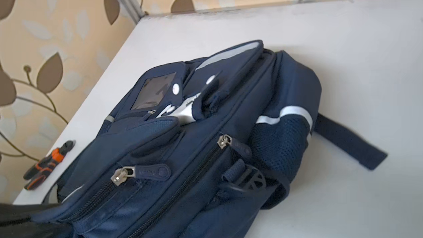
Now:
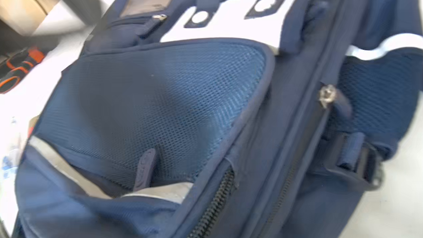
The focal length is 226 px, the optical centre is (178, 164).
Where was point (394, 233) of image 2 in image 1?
out of view
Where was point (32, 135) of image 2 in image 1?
hidden
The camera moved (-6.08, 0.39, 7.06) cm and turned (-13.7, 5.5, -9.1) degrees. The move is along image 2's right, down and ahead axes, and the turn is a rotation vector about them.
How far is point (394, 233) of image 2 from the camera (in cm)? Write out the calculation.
In image 1: out of view, so can't triangulate
Depth ≈ 19.5 cm
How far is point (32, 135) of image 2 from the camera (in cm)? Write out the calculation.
In image 1: hidden, so can't triangulate
Depth ≈ 20.6 cm
